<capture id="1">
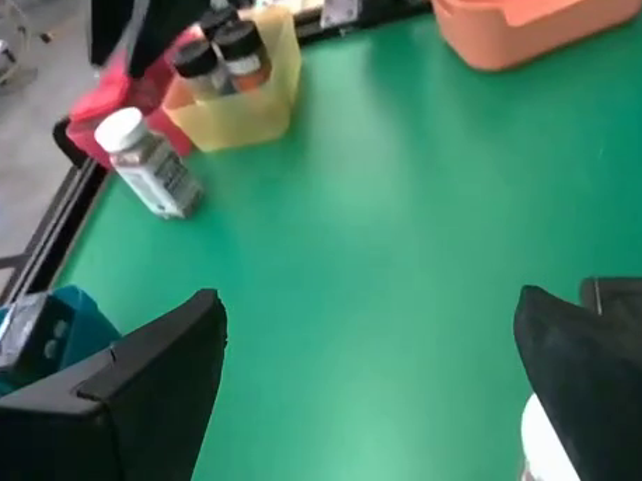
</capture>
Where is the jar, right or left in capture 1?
left
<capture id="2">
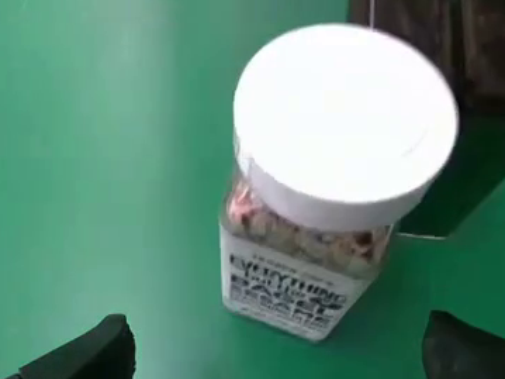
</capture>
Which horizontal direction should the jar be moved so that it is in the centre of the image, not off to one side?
left
